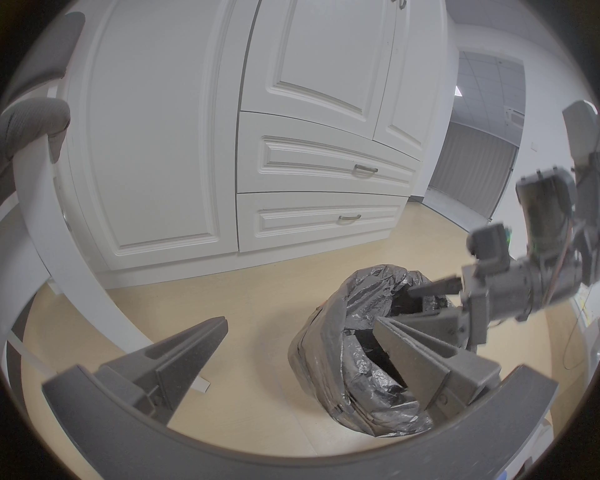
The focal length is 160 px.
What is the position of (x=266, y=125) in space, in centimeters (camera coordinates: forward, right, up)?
(29.9, -7.2, 24.9)

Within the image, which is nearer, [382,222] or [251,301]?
[251,301]

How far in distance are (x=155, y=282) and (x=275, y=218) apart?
0.43 m

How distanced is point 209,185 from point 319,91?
13.23 inches

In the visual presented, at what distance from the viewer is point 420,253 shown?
787mm

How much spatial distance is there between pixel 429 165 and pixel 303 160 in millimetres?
2143

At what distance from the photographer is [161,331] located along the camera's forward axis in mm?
291

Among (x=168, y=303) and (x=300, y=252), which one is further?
(x=300, y=252)

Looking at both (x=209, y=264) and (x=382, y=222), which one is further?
(x=382, y=222)

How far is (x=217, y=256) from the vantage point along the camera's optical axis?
0.44 meters

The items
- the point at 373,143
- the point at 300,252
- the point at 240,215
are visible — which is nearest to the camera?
the point at 240,215

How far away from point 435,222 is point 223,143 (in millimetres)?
1869

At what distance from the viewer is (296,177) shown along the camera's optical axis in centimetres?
40.7

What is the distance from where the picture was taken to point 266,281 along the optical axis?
1.626 ft

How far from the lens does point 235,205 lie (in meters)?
0.38

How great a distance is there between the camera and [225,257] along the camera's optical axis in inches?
18.11

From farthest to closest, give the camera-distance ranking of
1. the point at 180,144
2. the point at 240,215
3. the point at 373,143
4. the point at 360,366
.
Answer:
the point at 373,143 > the point at 240,215 > the point at 180,144 > the point at 360,366

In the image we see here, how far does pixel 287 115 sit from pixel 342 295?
0.37 m

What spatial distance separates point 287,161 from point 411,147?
544mm

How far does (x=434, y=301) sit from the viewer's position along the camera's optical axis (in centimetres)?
20.4

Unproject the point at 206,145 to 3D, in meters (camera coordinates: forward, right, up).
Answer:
(0.273, -0.190, 0.194)

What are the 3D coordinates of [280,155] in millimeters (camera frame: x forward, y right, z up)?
(354, -46, 202)

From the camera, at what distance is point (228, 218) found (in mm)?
390
